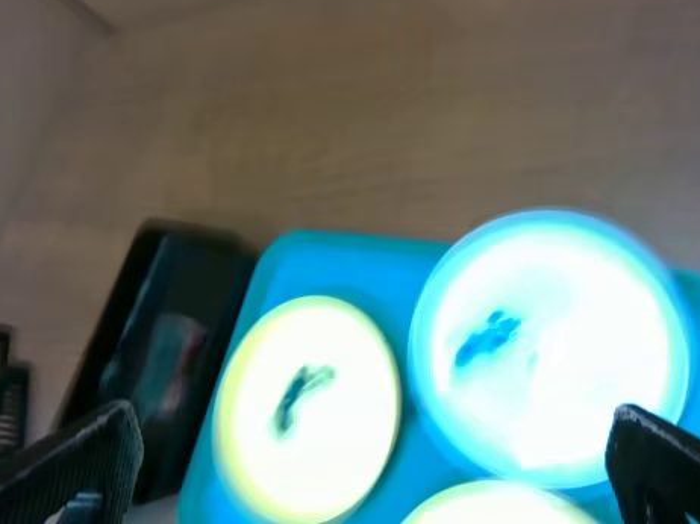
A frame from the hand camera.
> Is the separation between the blue tray seen at (367, 268) and the tool tip below 200 mm?
Nope.
